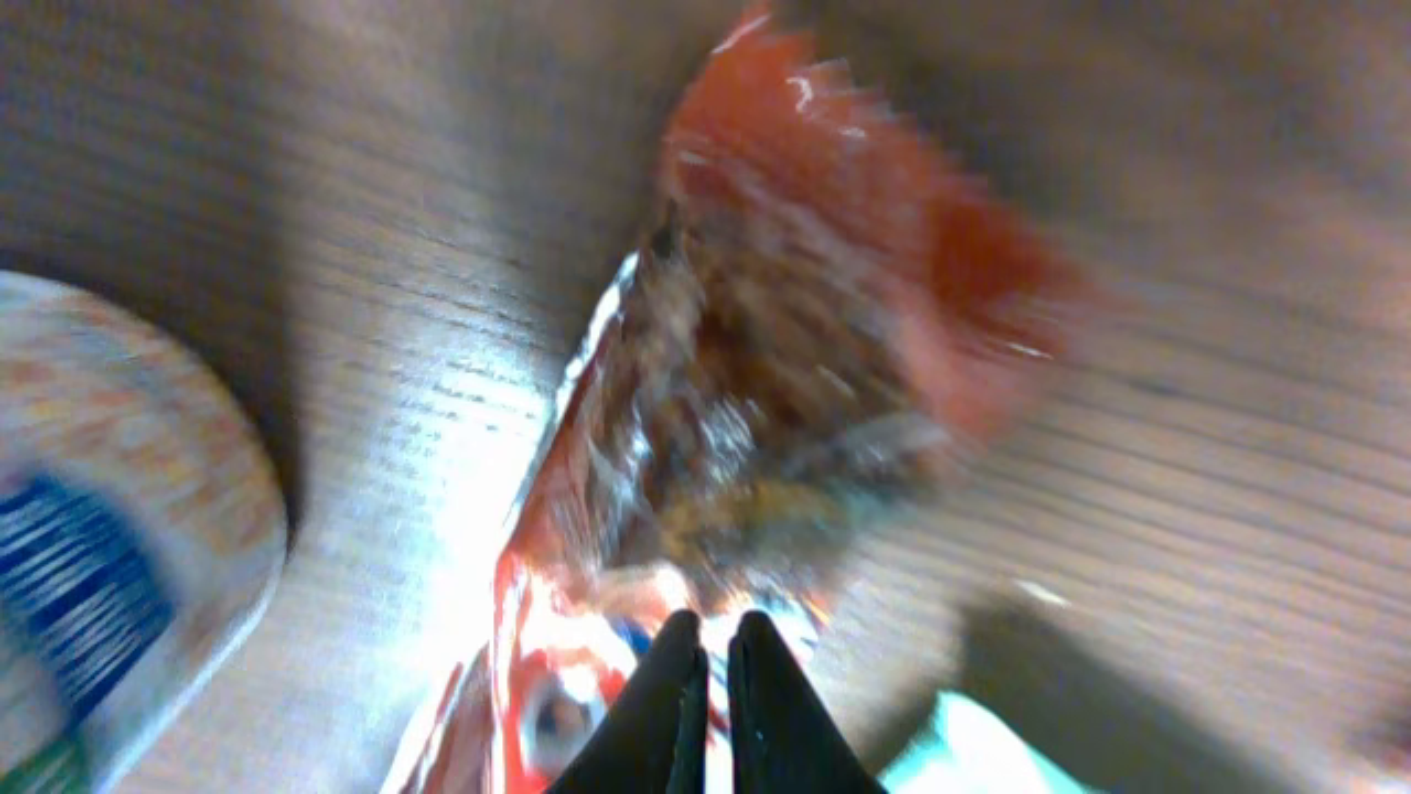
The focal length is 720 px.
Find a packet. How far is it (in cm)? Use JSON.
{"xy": [139, 495], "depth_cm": 7.9}
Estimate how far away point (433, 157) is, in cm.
8.8
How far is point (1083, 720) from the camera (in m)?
0.120
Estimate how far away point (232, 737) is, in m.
0.127
